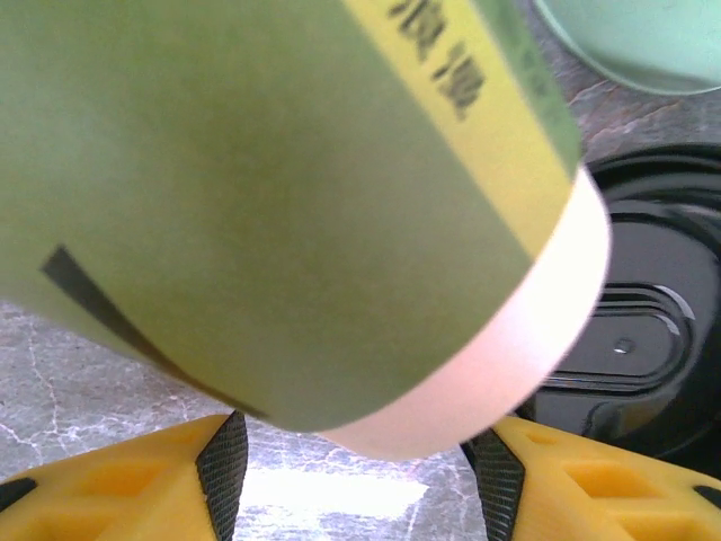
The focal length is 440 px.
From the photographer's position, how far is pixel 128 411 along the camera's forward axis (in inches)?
4.03

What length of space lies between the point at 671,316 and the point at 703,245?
0.021 meters

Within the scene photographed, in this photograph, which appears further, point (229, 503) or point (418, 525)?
point (418, 525)

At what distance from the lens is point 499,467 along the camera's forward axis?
3.15 inches

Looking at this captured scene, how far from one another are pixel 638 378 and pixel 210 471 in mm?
114

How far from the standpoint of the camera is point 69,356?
0.097 m

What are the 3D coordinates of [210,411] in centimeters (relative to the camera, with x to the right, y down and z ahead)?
(-3.5, 3.4, 10.6)

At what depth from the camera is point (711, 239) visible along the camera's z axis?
120mm

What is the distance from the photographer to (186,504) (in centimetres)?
6.5

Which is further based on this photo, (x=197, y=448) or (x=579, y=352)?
(x=579, y=352)

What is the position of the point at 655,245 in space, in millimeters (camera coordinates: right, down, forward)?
(82, -7, 120)

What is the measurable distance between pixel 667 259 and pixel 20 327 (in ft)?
0.528

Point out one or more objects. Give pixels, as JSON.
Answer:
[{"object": "tilted dark green paper cup", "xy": [282, 214]}]

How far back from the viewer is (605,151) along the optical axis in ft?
0.378

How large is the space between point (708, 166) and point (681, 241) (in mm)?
21

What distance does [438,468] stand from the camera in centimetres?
12.3

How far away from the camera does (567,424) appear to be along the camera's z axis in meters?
0.120

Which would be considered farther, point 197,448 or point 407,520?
point 407,520
